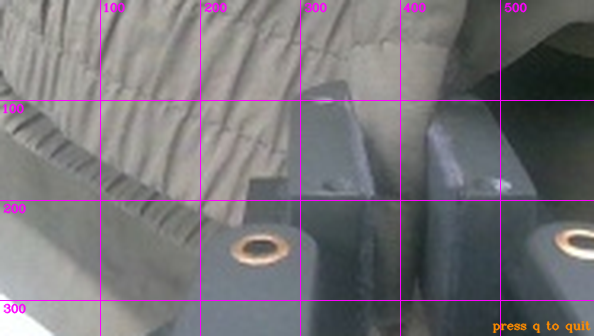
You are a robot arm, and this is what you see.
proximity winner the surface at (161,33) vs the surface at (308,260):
the surface at (308,260)
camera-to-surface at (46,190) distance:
21.1 cm
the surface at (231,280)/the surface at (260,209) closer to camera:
the surface at (231,280)
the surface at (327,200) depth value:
7.9 cm
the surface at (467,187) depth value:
7.8 cm
